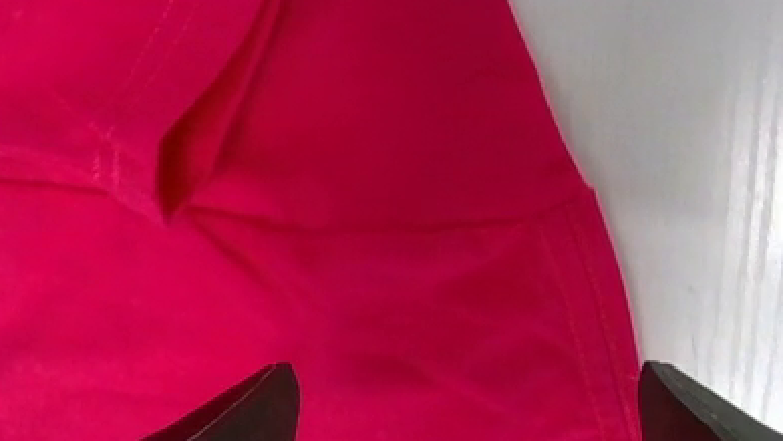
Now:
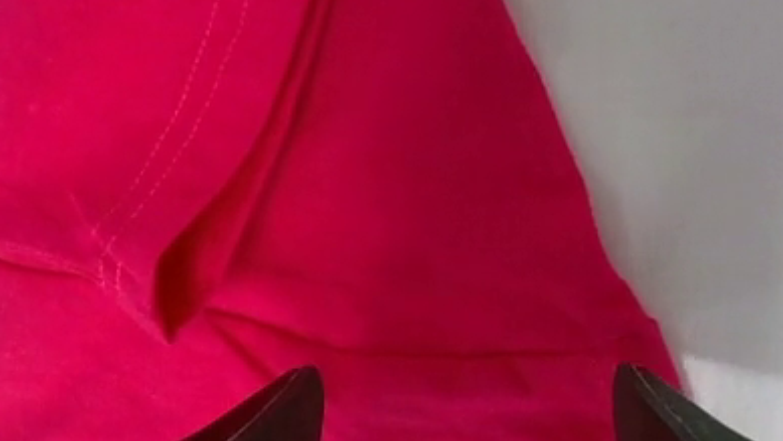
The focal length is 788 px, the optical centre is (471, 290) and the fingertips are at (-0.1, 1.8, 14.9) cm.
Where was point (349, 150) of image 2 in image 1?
[328, 46]
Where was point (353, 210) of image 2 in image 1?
[330, 102]
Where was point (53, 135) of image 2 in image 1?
[40, 39]
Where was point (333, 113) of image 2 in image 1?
[314, 13]
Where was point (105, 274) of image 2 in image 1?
[100, 165]
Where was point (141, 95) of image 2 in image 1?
out of view
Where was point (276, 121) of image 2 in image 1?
[264, 18]
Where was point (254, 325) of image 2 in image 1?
[233, 219]
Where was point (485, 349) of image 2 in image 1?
[446, 222]
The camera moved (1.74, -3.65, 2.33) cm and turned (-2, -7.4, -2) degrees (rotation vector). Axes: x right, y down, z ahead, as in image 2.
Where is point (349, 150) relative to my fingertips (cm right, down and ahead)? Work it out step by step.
Same point in image 1: (328, 46)
Lens distortion: small
With the camera's turn undone = (328, 46) rotated by (2, 7.4, 2) degrees = (439, 16)
Disparity in y = 16 - 150 = -134 px
Pixels from centre = 16 - 290 = -274 px
Depth = (focal length * move down - pixels from centre * move ahead) / disparity = (788 * (-3.65) - (-274) * 2.33) / (-134) = (-2876.2 - (-638.42)) / (-134) = -2237.78 / (-134) = 16.7 cm
Right of the camera = (x - centre x) * depth / focal length = (349 - 471) * 16.7 / 788 = -2.6 cm
Down from the camera = (y - centre y) * depth / focal length = (150 - 290) * 16.7 / 788 = -3.0 cm
Offset = (right, down, depth) - fingertips = (-2.6, -3.0, 16.7) - (-0.1, 1.8, 14.9) = (-2.5, -4.8, 1.8) cm
Is that point where the fingertips would close? no
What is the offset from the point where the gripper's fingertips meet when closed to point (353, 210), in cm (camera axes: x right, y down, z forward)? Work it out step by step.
Same point in image 1: (330, 102)
Lens distortion: small
With the camera's turn undone = (330, 102) rotated by (2, 7.4, 2) degrees = (439, 72)
Disparity in y = 72 - 210 = -138 px
Pixels from centre = 72 - 290 = -218 px
Depth = (focal length * move down - pixels from centre * move ahead) / disparity = (788 * (-3.65) - (-218) * 2.33) / (-138) = (-2876.2 - (-507.94)) / (-138) = -2368.26 / (-138) = 17.2 cm
Right of the camera = (x - centre x) * depth / focal length = (353 - 471) * 17.2 / 788 = -2.6 cm
Down from the camera = (y - centre y) * depth / focal length = (210 - 290) * 17.2 / 788 = -1.7 cm
Offset = (right, down, depth) - fingertips = (-2.6, -1.7, 17.2) - (-0.1, 1.8, 14.9) = (-2.5, -3.5, 2.3) cm
Is that point where the fingertips would close? no
